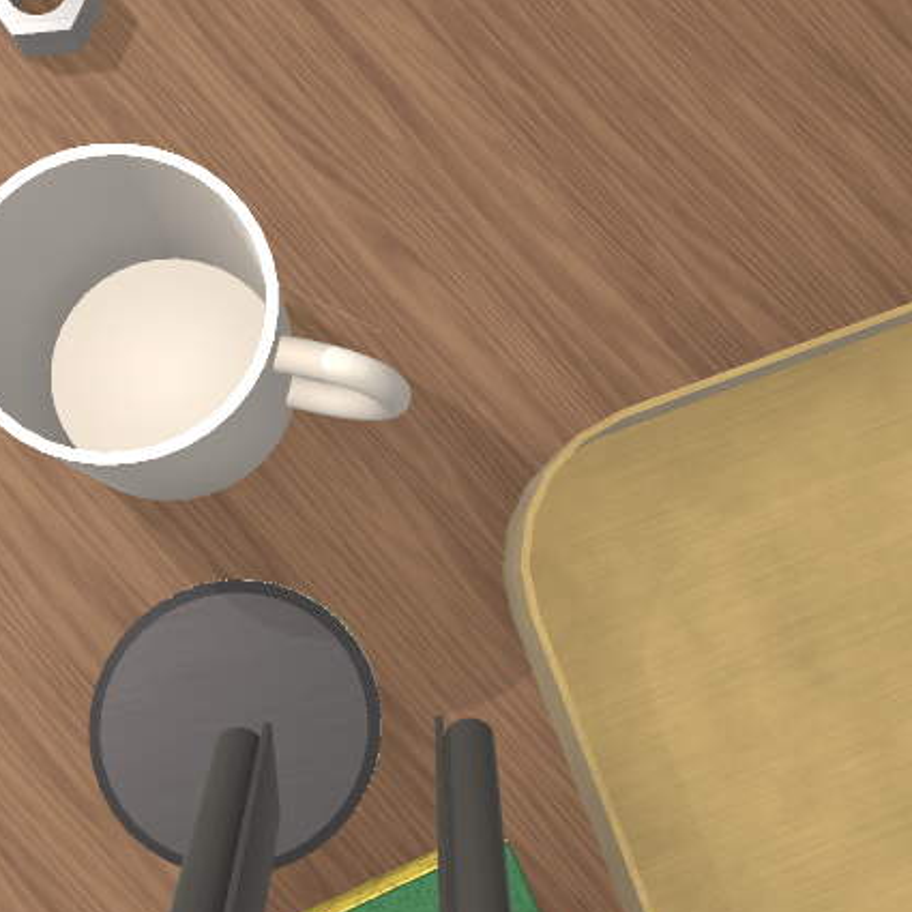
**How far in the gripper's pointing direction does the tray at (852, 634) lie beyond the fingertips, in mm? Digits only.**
250

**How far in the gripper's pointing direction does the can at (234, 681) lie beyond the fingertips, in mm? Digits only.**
209

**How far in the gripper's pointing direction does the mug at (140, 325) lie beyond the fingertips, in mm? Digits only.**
288

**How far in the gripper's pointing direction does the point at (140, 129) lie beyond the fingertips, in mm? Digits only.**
323

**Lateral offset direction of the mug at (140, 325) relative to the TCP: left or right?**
left

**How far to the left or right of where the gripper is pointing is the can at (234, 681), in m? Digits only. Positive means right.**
-0.047

